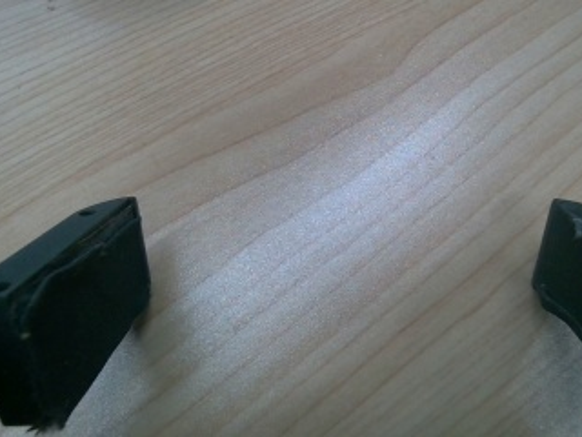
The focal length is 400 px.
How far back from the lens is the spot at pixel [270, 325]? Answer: About 97 mm
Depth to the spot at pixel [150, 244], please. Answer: About 105 mm
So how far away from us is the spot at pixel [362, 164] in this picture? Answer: About 111 mm
